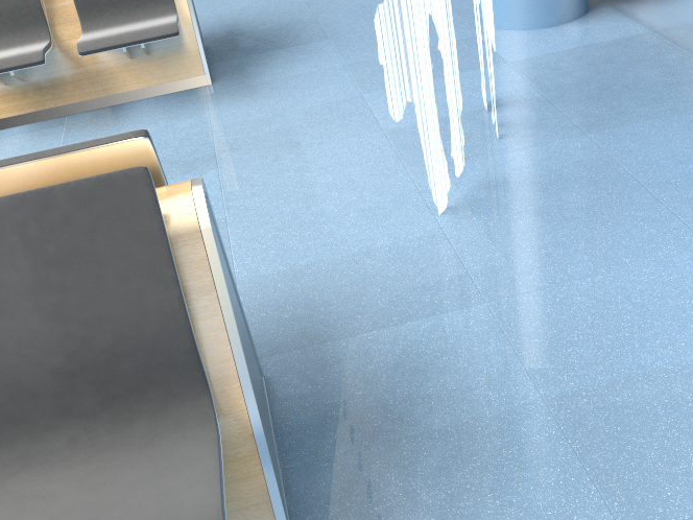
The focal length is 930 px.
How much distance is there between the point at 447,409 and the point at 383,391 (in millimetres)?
201

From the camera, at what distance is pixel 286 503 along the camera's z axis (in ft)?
7.19

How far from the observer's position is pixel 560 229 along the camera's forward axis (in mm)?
3106

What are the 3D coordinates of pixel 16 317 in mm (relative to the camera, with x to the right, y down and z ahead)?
(-643, 114, 1827)

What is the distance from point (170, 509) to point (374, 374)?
3.28 ft

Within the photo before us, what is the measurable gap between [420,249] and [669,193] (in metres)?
0.89

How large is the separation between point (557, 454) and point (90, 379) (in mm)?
1100

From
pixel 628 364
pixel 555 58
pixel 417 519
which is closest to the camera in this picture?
pixel 417 519

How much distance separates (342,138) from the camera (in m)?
4.08

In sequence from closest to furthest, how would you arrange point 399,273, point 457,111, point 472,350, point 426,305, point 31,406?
point 31,406, point 472,350, point 426,305, point 399,273, point 457,111

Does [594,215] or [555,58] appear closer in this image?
[594,215]

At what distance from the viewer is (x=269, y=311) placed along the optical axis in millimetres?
2969

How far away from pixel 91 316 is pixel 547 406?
1.17 meters

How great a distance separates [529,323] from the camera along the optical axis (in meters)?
2.68

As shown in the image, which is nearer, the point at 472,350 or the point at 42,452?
the point at 42,452

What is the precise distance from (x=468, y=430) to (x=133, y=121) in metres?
2.96

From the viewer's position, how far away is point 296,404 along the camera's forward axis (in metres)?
2.54

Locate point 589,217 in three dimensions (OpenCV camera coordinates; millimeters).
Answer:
(829, -144, 3141)

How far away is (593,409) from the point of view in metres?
2.32

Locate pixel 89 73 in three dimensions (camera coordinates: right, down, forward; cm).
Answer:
(-134, -97, 492)

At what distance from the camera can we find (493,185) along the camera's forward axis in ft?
11.4

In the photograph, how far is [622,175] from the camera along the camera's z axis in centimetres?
336

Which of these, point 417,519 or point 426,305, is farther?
point 426,305
